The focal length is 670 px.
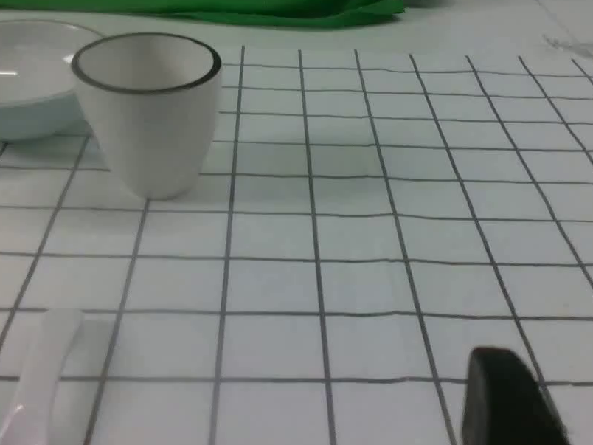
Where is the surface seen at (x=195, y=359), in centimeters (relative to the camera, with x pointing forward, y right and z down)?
(30.0, -4.5, 6.1)

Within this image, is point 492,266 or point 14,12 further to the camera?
point 14,12

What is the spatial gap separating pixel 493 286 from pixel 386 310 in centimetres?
6.2

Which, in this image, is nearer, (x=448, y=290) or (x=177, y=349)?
(x=177, y=349)

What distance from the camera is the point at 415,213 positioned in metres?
0.394

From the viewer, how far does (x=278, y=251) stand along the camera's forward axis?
0.362 metres

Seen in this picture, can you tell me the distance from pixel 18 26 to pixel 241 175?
0.644 feet

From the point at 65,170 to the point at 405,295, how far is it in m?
0.219

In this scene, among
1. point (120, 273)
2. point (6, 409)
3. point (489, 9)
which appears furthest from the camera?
point (489, 9)

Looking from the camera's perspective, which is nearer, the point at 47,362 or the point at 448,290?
the point at 47,362

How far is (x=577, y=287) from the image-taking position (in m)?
0.349

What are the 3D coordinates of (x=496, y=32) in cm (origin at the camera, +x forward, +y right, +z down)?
(62.9, 18.9, -18.1)

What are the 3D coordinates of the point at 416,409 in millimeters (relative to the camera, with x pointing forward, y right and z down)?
(283, 51, 79)

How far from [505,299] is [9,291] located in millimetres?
245

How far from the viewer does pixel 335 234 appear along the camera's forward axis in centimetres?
37.5

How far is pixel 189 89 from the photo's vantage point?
339mm

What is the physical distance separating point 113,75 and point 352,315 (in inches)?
7.51

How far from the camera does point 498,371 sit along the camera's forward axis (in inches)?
3.91

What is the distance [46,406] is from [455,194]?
25.8 centimetres

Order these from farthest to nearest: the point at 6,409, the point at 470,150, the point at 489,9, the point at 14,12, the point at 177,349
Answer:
the point at 489,9 > the point at 14,12 > the point at 470,150 > the point at 177,349 > the point at 6,409

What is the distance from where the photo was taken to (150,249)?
358 mm

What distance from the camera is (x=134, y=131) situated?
1.137ft

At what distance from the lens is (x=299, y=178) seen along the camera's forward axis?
41.8cm
